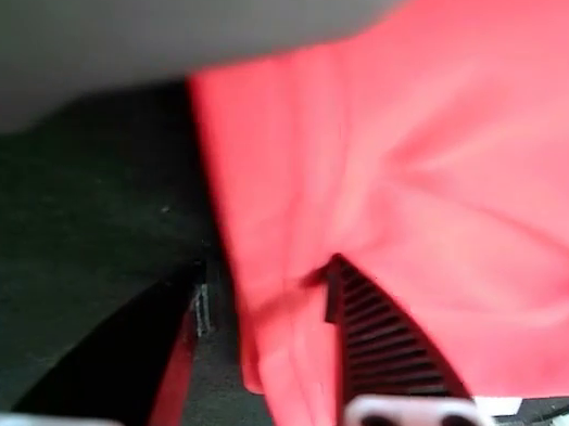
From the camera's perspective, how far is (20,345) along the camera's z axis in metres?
0.13

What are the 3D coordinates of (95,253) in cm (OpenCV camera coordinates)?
(-4.4, 0.9, 11.2)

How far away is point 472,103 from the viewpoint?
108 mm

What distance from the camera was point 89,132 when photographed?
90 mm

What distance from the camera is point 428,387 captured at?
0.282ft

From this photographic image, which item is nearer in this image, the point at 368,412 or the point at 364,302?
the point at 368,412

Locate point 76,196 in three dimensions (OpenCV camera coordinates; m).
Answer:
(-0.043, -0.003, 0.100)

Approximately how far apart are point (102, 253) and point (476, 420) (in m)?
0.08

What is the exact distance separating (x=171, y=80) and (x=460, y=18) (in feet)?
0.18

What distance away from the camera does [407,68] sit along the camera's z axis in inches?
3.94

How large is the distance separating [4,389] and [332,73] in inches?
5.25

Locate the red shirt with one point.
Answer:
(413, 166)

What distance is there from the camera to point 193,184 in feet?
0.34

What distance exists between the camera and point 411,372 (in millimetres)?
88

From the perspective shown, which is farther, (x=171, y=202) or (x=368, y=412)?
(x=171, y=202)

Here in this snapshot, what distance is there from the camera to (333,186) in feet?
0.36
